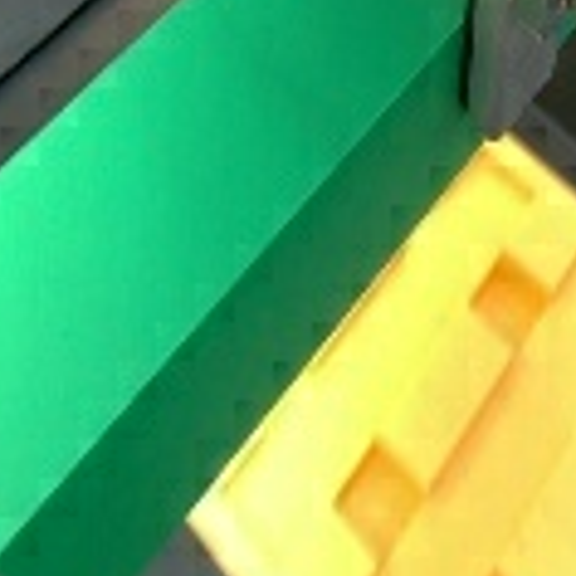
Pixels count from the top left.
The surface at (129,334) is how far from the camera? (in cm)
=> ~11.9 cm
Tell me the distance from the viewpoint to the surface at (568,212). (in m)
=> ~0.400 m
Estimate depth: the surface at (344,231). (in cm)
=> ~13.6 cm
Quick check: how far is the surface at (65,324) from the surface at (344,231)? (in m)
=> ~0.047 m
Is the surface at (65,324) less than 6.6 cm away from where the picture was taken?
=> no
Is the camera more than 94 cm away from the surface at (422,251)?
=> no
